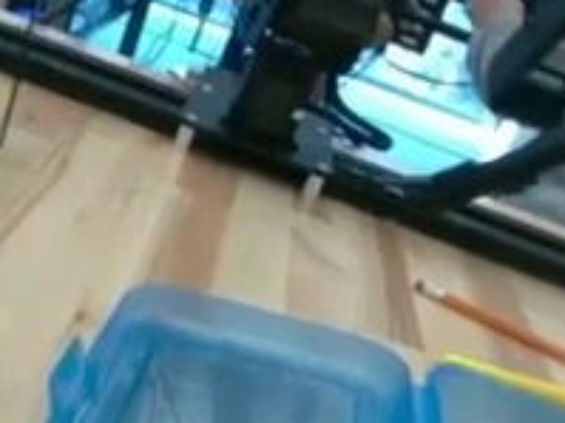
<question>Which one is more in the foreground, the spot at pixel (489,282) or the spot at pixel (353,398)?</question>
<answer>The spot at pixel (353,398), it seems.</answer>
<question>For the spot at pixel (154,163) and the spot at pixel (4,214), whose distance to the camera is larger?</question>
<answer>My answer is the spot at pixel (154,163).</answer>
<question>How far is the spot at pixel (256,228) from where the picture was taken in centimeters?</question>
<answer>About 62.8 cm from the camera.</answer>
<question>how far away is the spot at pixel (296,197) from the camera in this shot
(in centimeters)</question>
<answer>The depth is 71.6 cm.</answer>
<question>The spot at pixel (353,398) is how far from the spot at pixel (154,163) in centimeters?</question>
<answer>28.5 cm</answer>
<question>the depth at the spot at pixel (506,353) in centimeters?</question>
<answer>The camera is 60.2 cm from the spot at pixel (506,353).</answer>
